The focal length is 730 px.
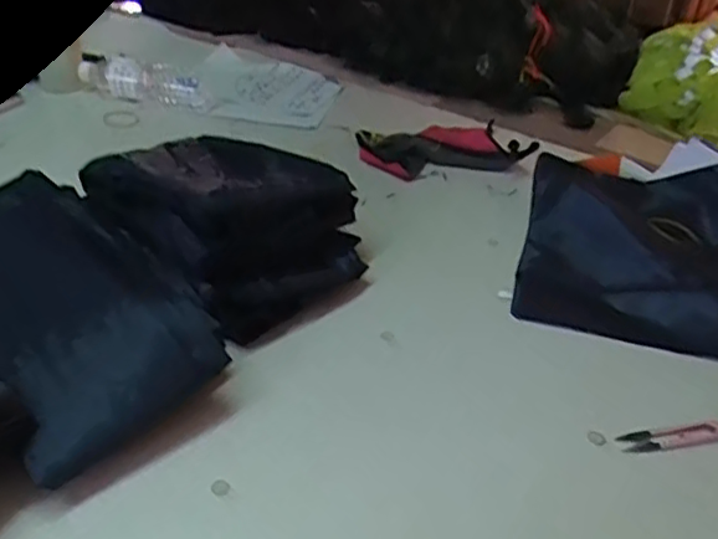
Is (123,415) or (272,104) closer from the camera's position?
(123,415)

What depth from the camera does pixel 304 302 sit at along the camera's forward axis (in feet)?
2.495

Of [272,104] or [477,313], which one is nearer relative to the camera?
[477,313]

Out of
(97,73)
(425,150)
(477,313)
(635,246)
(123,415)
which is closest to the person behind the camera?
(123,415)

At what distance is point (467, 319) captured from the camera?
0.783 meters

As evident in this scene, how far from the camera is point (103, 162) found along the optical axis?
2.733ft

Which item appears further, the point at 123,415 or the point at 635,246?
the point at 635,246

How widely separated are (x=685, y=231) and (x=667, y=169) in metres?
0.216

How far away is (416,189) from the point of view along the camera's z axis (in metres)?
1.009

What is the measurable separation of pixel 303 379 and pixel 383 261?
19.0cm

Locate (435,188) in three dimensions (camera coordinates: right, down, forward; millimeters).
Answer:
(107, -114, 1026)

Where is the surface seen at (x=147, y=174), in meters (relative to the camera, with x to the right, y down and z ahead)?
(-0.223, -0.100, 0.768)

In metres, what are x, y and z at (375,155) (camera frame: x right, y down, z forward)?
(0.025, -0.169, 1.082)

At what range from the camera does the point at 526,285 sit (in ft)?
2.651

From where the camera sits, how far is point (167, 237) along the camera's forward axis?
71.5cm

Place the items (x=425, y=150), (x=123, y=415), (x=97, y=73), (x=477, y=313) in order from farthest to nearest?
(x=97, y=73) > (x=425, y=150) > (x=477, y=313) > (x=123, y=415)

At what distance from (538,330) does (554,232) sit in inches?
7.15

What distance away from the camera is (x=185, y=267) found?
706 millimetres

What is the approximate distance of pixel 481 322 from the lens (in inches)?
30.86

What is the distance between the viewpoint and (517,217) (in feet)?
3.101

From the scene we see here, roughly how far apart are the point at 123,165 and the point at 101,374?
11.88 inches

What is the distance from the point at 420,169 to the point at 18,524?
0.712 m

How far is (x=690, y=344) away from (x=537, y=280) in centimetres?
16.9
